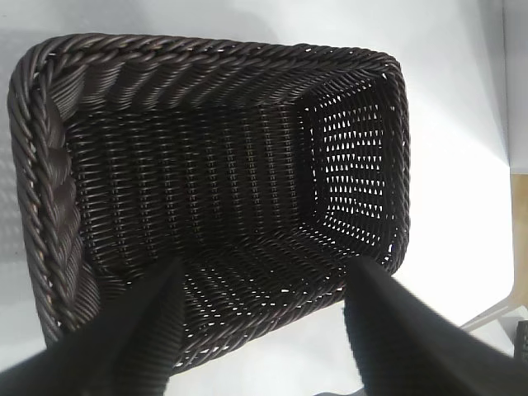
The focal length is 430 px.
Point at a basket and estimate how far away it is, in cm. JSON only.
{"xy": [205, 181], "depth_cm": 35.8}
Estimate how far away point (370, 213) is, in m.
0.39
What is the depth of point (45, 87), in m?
0.21
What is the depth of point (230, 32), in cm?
37.1
